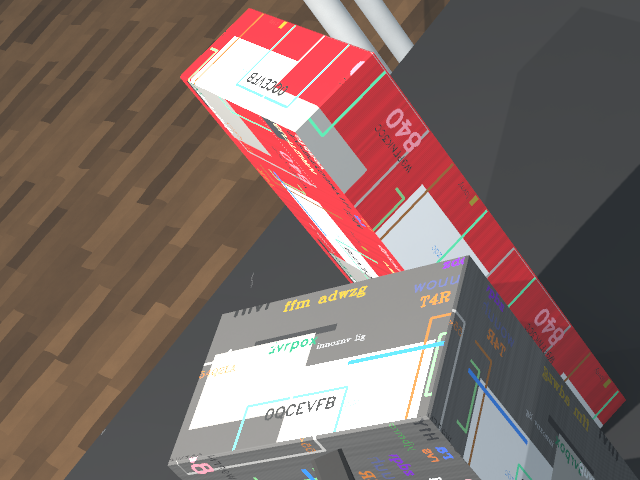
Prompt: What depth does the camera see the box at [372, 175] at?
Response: About 540 mm.

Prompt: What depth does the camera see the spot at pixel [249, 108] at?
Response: About 547 mm.

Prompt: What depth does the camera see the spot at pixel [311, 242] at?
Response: About 829 mm.

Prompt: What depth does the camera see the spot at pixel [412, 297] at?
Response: About 471 mm.

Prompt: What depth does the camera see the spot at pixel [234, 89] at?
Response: About 561 mm.

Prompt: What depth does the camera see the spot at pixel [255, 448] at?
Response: About 465 mm.

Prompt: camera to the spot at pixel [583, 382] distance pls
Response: About 617 mm.

